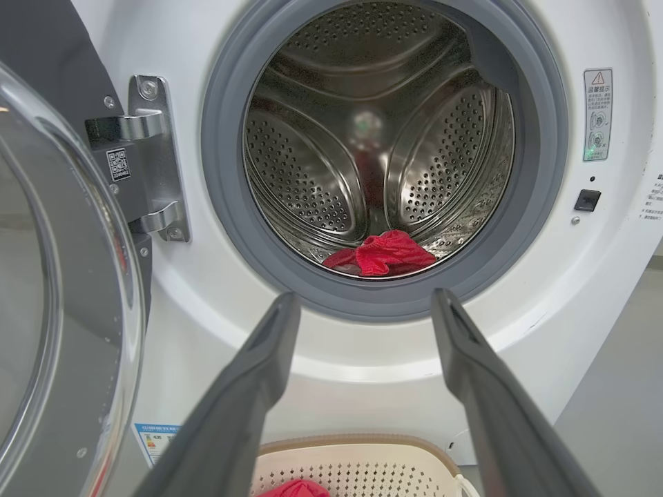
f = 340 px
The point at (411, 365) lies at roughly 41 centimetres from the camera.
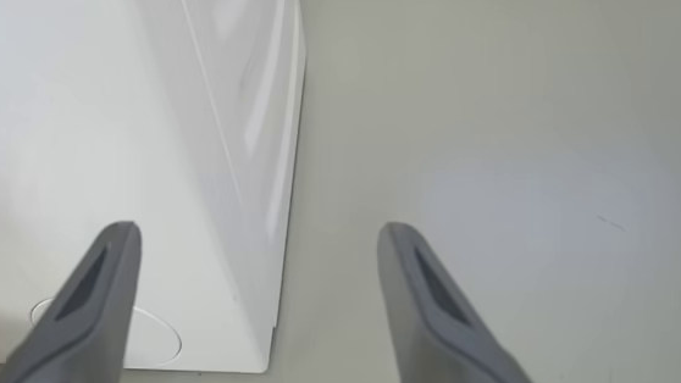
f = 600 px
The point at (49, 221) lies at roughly 31 centimetres from the camera.
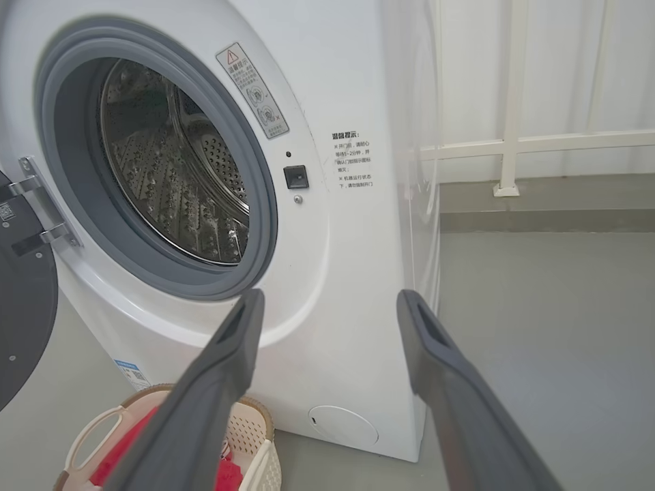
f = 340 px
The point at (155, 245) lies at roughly 53 centimetres from the camera.
